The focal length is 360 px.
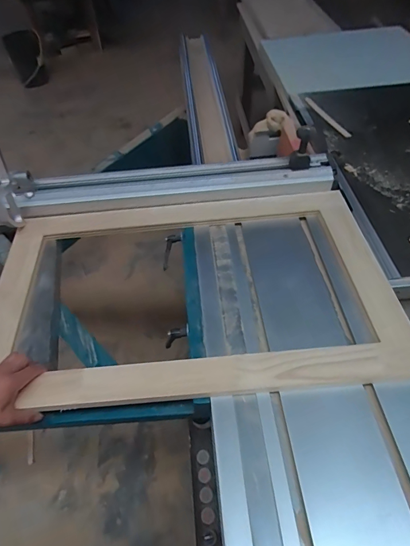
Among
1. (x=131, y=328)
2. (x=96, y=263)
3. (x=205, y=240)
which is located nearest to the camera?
(x=205, y=240)

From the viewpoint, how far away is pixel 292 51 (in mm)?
1775

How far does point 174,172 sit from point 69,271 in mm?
1358

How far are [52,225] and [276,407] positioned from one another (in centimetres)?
69.0

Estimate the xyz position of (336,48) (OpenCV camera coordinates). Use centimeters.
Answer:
(61.0, -103.9, 180.6)

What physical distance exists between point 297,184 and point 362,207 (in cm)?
17.4

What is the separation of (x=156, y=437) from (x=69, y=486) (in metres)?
0.366

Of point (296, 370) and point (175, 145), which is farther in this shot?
point (175, 145)

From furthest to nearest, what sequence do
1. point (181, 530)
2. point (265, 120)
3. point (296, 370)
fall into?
point (265, 120) → point (181, 530) → point (296, 370)

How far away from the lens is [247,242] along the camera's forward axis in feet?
2.895

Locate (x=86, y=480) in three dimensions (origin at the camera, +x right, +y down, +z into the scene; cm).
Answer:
(-45.2, 79.1, 128.5)

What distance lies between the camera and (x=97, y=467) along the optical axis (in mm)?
1310

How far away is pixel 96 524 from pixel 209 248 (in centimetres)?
108.0

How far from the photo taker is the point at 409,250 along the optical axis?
2.744 feet

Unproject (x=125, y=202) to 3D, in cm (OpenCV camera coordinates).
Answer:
(-20.5, -17.9, 93.4)

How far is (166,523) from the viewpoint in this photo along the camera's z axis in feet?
3.853

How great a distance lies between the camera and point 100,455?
4.376 feet

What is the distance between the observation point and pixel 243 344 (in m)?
0.678

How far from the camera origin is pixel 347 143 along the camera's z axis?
1.136 meters

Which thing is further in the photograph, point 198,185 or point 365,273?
point 198,185

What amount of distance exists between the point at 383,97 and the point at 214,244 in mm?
944

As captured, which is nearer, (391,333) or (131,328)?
(391,333)

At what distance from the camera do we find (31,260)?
818mm
